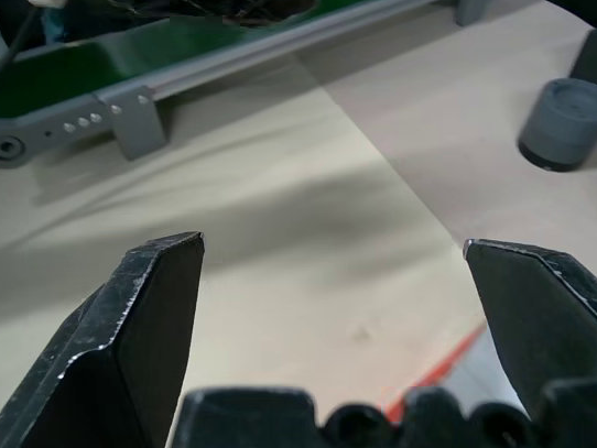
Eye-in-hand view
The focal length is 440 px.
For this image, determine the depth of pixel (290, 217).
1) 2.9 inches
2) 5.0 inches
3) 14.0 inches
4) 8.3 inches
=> 3
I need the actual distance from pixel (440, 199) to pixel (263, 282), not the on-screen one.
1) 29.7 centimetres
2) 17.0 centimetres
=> 2
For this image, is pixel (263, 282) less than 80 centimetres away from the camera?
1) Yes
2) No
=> 1
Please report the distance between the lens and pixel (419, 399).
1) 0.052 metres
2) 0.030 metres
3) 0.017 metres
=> 1
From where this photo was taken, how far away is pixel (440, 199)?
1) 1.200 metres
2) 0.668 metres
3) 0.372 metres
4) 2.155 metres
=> 3
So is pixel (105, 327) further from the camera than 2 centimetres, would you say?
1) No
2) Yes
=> 2
